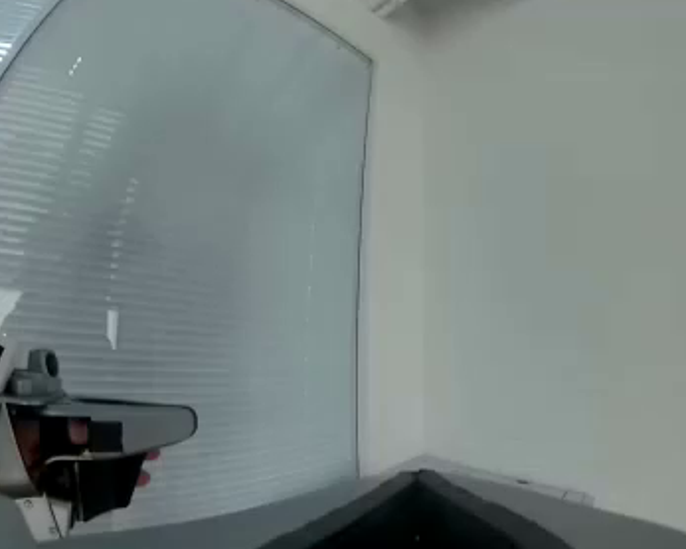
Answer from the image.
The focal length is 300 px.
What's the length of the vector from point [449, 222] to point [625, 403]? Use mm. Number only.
802
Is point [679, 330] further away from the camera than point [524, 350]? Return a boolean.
false
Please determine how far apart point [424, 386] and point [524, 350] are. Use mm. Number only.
404
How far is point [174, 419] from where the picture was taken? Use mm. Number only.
186
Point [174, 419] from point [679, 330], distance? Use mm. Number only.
852
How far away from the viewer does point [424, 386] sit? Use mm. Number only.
979
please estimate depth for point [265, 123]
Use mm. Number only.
888
